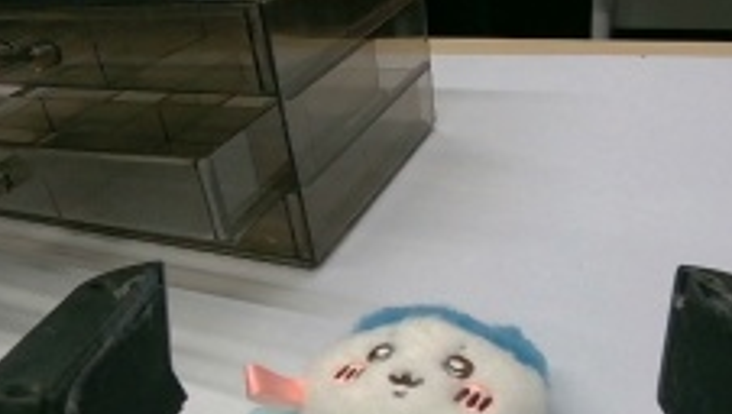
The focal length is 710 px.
3D distance between pixel column 280, row 4 and the plush at column 422, row 402: 13.9 cm.
depth of pixel column 539, row 24: 172.6 cm.
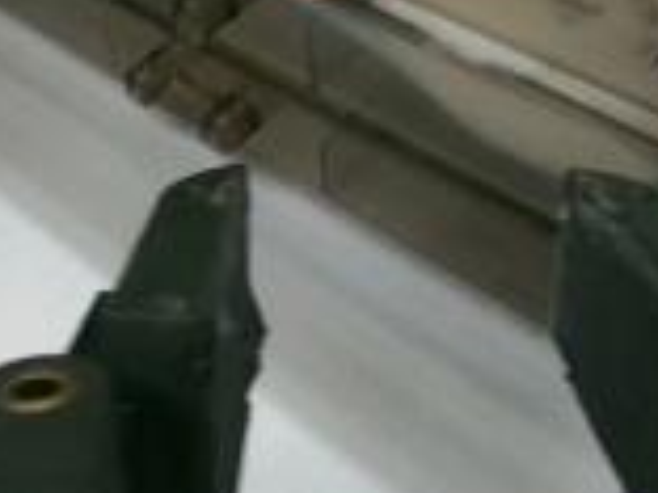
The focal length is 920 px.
3D distance between pixel column 423, row 448 and pixel column 297, row 242: 5.6 cm.
depth of pixel column 423, row 448: 18.0 cm.
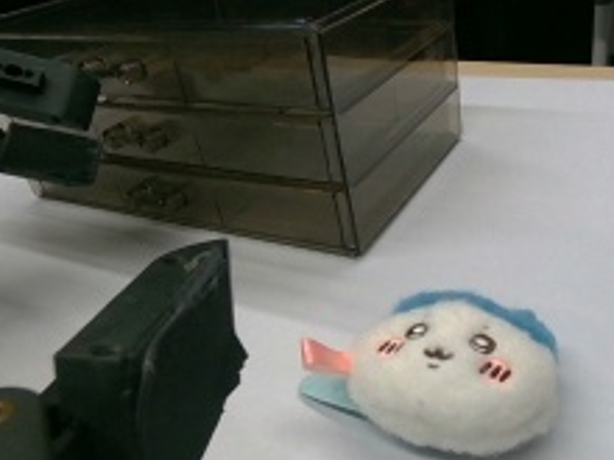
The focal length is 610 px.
3D distance between pixel column 339, row 316 and the toy at column 450, row 372: 8.4 cm.
depth of pixel column 196, row 347: 8.3 cm.
